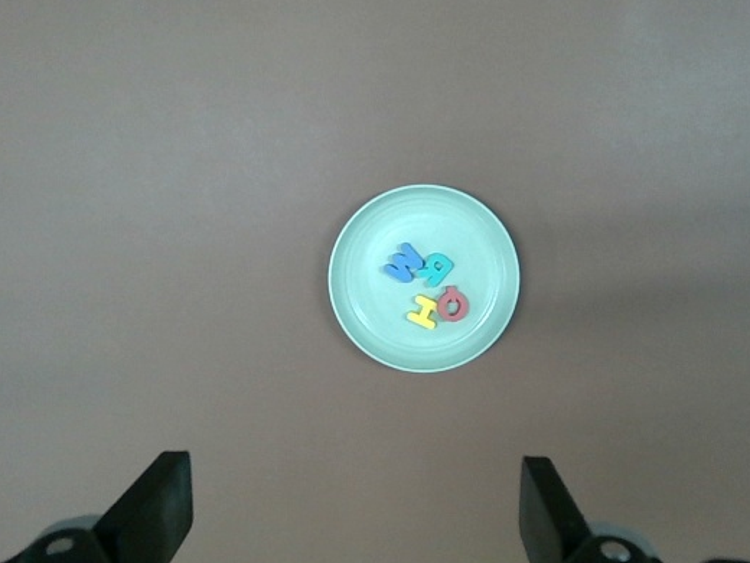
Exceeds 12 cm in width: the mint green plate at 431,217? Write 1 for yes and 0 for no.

1

